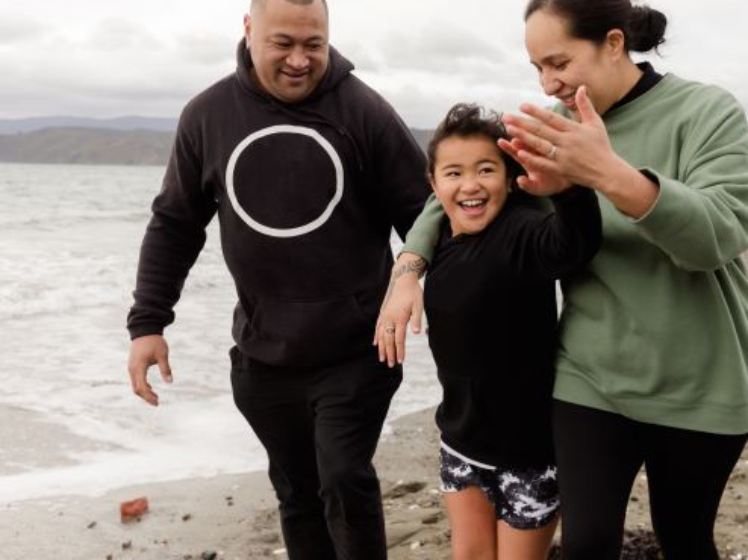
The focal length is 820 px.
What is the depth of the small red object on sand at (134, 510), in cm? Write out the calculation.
Edge pixels: (119, 510), (149, 510)
Physical size: about 19.5 cm
Size in pixels = 149 - 119 = 30 px
Distance from the camera = focal length * physical size / size in pixels = 820 * 19.5 / 30 = 533.0 cm
